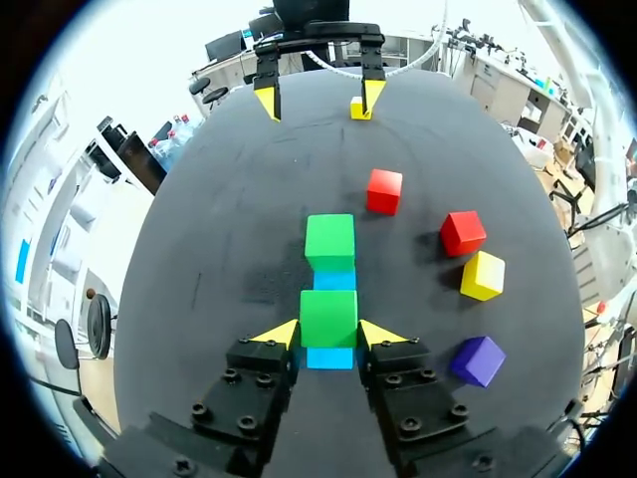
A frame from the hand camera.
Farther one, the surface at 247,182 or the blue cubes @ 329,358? surface at 247,182
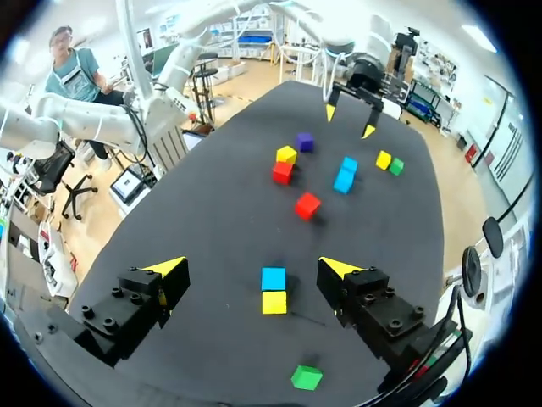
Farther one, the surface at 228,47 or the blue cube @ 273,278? surface at 228,47
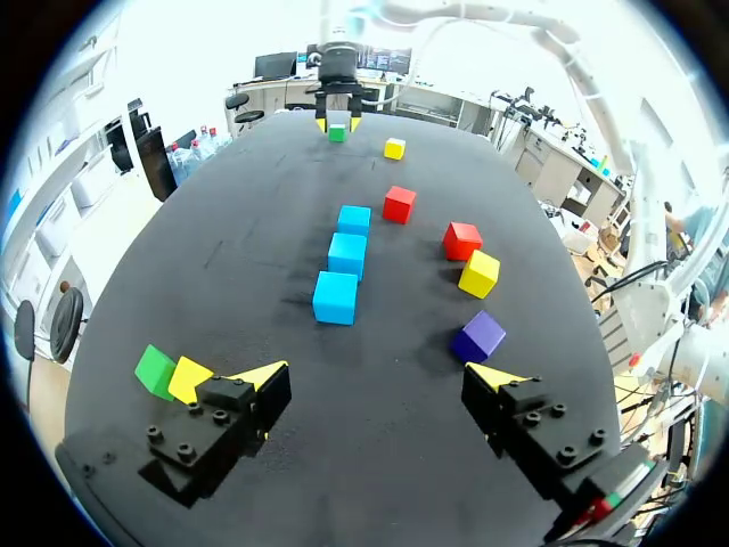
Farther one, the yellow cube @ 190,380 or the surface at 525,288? surface at 525,288
